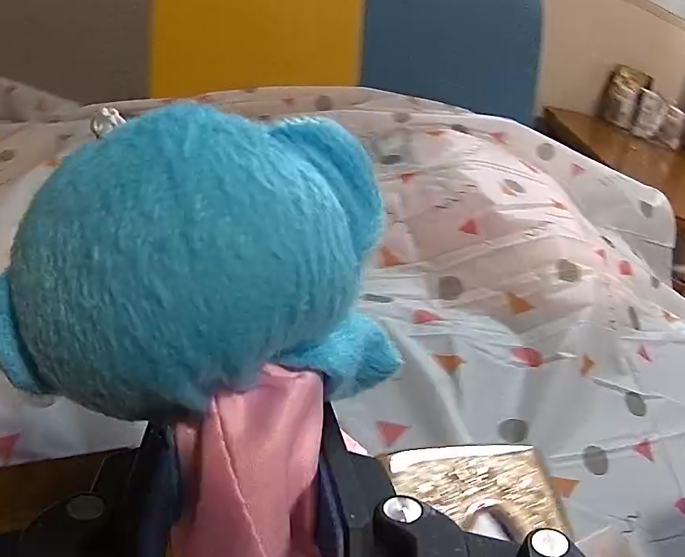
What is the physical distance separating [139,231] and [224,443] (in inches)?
1.54

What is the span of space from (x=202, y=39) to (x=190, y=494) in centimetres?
88.9

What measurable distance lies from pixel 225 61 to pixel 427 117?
374mm

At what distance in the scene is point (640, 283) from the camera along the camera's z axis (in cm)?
61.2

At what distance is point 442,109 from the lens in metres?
0.833

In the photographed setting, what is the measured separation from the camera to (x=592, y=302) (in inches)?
19.51

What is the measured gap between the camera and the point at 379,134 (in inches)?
29.94

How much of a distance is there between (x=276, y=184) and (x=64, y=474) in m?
0.271

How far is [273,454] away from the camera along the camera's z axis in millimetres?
85

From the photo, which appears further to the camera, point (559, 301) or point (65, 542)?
point (559, 301)

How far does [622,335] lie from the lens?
0.524 meters

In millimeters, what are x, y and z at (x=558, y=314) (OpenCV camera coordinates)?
(232, 36, 494)

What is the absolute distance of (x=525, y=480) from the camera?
0.827ft

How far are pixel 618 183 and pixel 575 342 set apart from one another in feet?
1.476

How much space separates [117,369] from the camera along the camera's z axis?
76 millimetres

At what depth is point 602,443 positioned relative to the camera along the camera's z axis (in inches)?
16.14

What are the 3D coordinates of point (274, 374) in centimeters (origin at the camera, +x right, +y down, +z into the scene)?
(-1.3, 1.8, 9.2)

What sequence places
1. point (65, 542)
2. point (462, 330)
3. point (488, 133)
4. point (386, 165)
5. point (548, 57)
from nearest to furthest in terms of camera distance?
point (65, 542) → point (462, 330) → point (386, 165) → point (488, 133) → point (548, 57)

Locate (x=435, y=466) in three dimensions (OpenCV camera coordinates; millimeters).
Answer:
(53, 99, 251)

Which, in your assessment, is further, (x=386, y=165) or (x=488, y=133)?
(x=488, y=133)

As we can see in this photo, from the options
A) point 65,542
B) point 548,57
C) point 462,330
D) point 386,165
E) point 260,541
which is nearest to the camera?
point 65,542

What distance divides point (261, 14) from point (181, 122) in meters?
0.850

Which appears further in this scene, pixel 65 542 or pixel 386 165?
pixel 386 165
